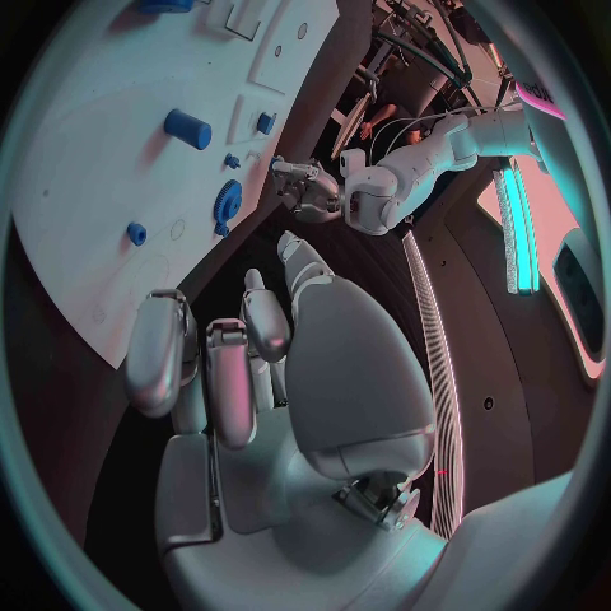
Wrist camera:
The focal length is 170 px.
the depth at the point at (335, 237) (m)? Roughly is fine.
The camera is 1.3 m from the point at (335, 237).

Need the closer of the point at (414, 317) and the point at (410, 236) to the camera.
That's the point at (414, 317).

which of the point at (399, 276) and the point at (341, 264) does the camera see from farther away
I'd go with the point at (399, 276).

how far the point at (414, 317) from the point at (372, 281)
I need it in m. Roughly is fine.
Just about 0.6 m.

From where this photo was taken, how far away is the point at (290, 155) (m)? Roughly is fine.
About 0.4 m.

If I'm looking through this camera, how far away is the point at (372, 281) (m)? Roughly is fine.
Around 1.3 m.

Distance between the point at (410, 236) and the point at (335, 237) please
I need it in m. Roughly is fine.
2.1 m

